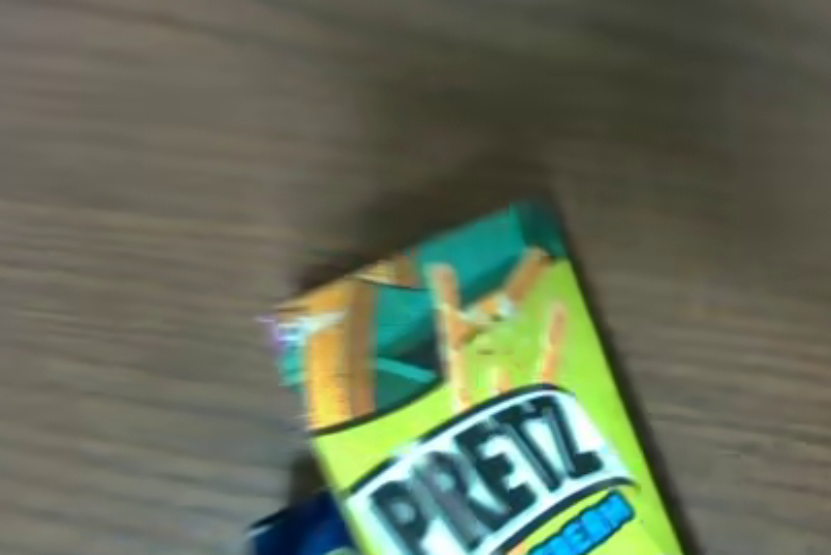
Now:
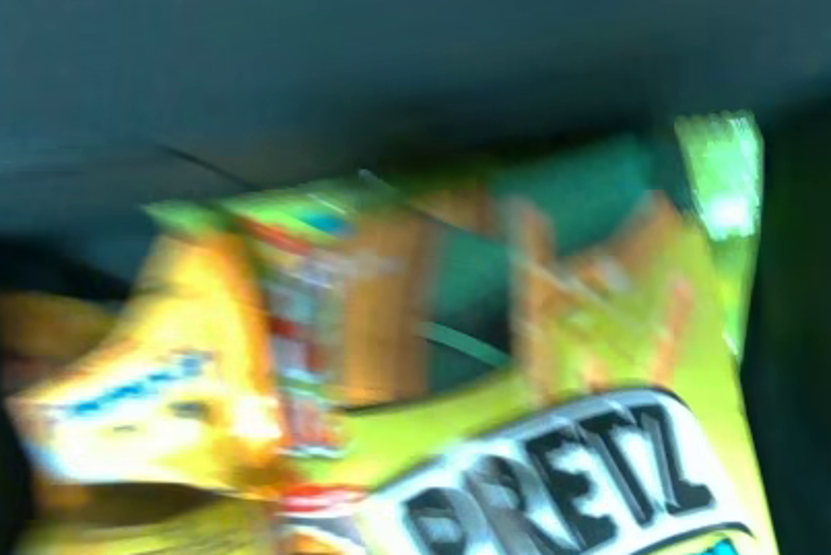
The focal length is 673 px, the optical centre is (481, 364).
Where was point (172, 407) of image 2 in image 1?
out of view
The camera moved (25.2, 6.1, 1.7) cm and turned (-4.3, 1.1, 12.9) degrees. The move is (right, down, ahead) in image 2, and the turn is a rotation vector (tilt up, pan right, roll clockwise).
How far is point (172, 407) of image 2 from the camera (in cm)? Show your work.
Match in image 1: out of view, so can't triangulate
Depth ≈ 14.9 cm
